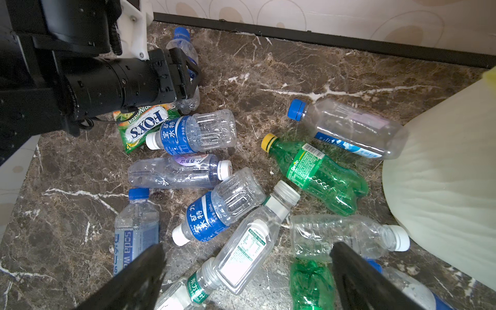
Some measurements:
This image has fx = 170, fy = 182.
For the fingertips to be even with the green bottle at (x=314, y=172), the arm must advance 14.0 cm.
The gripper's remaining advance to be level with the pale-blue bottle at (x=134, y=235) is 13.7 cm.
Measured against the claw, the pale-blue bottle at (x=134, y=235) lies left.
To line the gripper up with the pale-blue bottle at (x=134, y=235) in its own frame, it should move 18.3 cm to the left and 15.3 cm down.
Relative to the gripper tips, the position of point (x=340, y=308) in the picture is lower.
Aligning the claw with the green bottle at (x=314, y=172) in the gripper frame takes 9.4 cm to the right and 4.1 cm down.
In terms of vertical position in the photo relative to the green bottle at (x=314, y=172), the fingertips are further down.
